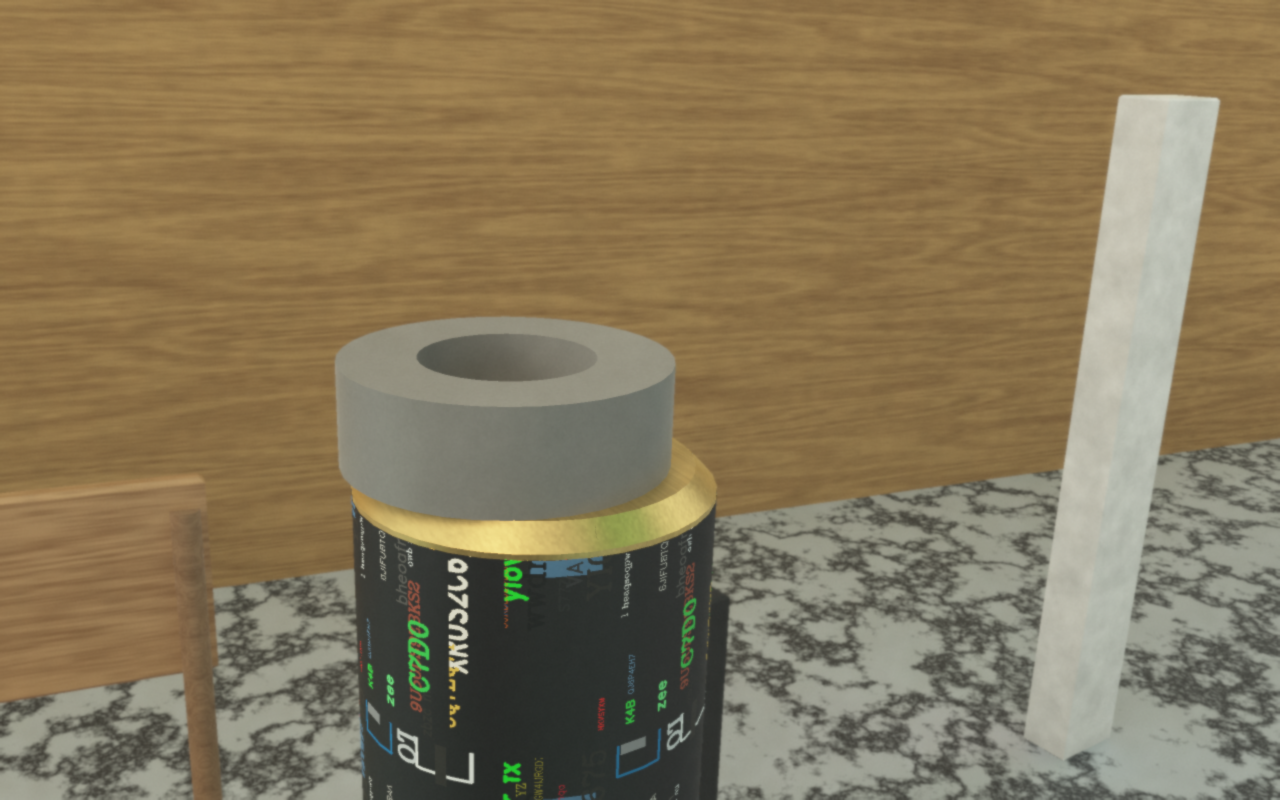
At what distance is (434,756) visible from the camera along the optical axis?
205mm

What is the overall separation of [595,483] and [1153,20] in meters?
3.700

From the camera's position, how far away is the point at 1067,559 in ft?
7.142

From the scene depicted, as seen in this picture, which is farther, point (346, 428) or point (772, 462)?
point (772, 462)

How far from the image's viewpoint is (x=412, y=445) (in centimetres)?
19.2

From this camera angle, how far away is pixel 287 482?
9.169 ft

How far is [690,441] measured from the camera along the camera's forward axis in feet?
10.509

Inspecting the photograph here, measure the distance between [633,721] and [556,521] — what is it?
39 millimetres

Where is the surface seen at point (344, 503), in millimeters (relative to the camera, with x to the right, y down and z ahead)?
(-698, 244, 2865)

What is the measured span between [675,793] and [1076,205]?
3.569m

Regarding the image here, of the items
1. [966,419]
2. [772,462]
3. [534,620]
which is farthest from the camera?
[966,419]

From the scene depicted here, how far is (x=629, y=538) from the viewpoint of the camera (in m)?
0.196

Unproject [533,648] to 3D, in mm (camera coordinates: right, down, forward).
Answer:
(-17, 40, 195)

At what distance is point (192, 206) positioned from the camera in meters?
2.541

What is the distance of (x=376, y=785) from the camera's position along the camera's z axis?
0.718 feet

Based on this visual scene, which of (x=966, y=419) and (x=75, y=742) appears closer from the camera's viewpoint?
(x=75, y=742)

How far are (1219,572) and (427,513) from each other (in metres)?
3.286

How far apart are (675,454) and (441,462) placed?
0.169 ft

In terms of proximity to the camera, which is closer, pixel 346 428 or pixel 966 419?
pixel 346 428

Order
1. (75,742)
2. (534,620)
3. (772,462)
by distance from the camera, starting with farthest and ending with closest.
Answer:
(772,462) > (75,742) > (534,620)

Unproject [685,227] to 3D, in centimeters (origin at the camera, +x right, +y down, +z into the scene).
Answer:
(11.3, -42.9, 301.7)

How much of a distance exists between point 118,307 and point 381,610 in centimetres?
257.0

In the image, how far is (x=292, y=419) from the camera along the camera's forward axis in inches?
108.54
